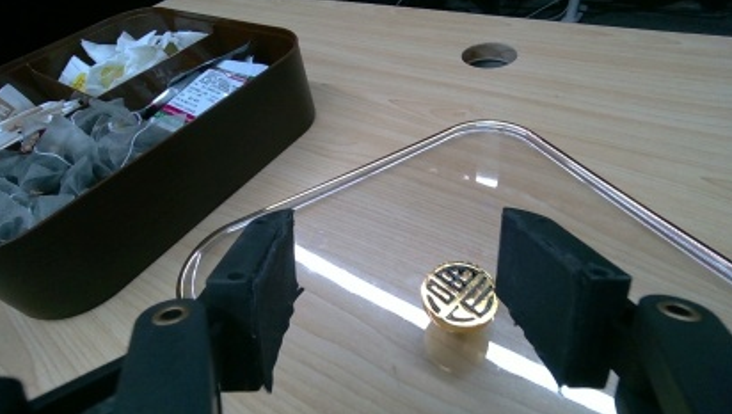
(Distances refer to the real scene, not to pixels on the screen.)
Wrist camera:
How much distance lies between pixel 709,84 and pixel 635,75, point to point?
~48 mm
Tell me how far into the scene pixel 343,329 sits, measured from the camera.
~196 mm
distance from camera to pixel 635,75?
~312 mm
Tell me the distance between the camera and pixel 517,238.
~93 mm
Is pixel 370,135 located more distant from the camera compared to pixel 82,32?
no
